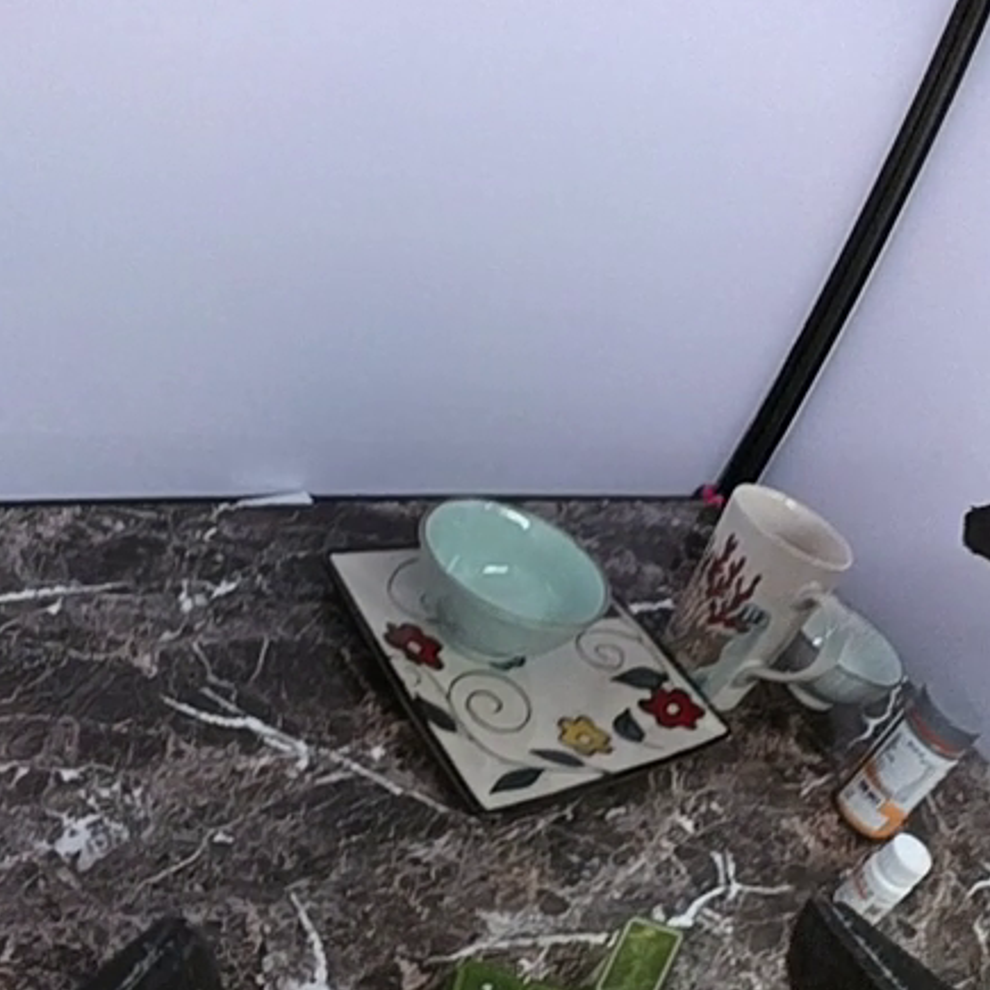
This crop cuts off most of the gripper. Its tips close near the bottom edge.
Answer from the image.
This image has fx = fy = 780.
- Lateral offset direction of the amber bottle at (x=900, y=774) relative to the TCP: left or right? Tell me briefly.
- That's right.
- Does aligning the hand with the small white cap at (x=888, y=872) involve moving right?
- yes
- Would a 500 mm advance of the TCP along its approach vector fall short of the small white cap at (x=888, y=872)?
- no
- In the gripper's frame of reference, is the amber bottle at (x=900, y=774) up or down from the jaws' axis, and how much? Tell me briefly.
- It's 224 mm down.
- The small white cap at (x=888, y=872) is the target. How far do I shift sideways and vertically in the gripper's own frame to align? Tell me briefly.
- You'd move 221 mm to the right and 232 mm down.
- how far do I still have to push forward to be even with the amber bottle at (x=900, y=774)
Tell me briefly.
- Approximately 281 mm.
